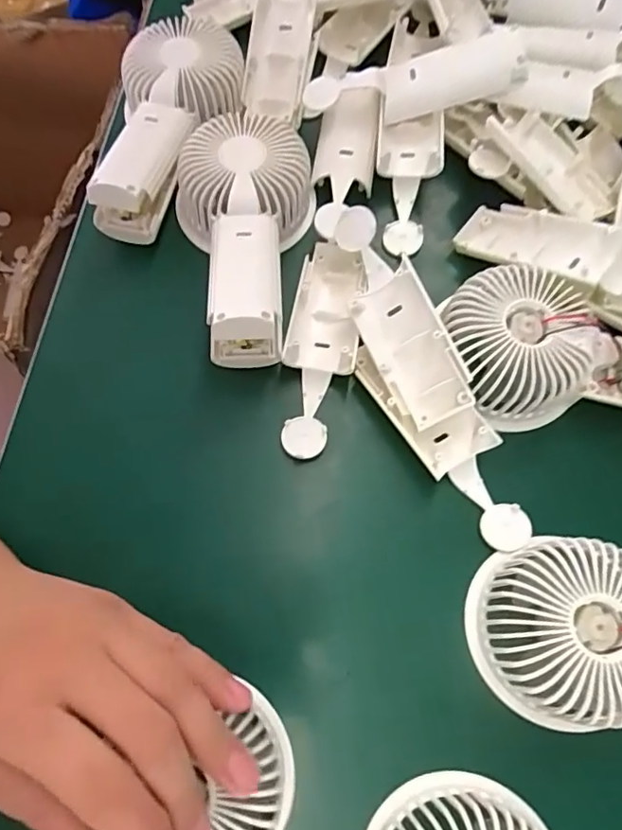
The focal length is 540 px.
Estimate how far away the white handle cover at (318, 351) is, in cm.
31.1
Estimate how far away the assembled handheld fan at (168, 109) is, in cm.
34.5
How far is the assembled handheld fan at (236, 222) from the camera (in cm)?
32.0
